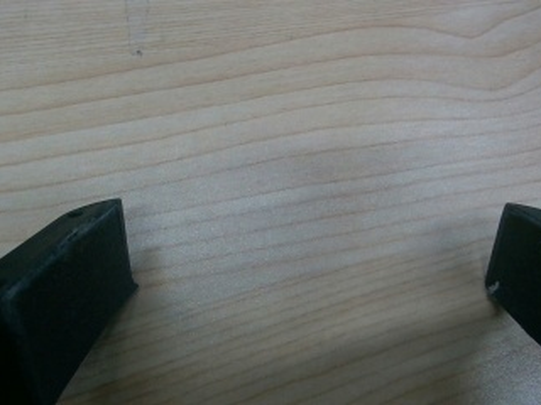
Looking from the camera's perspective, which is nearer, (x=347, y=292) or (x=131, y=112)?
(x=347, y=292)

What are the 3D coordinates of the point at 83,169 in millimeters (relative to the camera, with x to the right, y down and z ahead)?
(-56, -10, 109)

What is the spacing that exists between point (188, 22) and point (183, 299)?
3.99 inches

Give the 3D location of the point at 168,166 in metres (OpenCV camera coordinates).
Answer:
(-0.030, -0.011, 0.110)

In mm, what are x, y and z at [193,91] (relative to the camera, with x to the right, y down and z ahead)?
(-25, -37, 122)

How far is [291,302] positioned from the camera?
9.3 centimetres

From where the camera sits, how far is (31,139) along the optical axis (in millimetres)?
114

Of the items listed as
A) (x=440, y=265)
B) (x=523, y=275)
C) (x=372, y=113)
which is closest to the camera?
(x=523, y=275)

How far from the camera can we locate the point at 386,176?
10.8 centimetres

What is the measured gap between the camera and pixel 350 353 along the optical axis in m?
0.087

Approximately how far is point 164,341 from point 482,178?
0.099 meters

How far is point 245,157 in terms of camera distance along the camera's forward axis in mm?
111

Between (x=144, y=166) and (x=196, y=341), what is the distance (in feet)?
0.174

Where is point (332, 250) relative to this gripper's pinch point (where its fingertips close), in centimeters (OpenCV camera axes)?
(0.6, 0.5, -1.5)

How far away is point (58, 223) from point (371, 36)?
118 mm

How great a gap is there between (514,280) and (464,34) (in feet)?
0.324

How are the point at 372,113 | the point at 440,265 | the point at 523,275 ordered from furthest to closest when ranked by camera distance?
the point at 372,113, the point at 440,265, the point at 523,275

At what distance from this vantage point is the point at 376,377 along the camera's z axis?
85 mm

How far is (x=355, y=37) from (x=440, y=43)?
0.031 meters

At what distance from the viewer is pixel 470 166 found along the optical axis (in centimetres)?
10.9

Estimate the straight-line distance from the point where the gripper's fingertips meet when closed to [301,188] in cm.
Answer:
1.4

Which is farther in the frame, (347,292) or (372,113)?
(372,113)

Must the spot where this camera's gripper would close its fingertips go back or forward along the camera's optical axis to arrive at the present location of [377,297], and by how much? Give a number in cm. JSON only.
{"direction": "back", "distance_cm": 2.1}

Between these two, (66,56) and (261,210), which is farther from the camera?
(66,56)

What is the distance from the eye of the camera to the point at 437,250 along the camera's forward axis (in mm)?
98

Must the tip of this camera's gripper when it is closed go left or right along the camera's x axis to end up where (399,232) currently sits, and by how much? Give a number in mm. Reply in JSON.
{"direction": "right", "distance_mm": 25}

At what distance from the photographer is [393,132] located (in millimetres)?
115
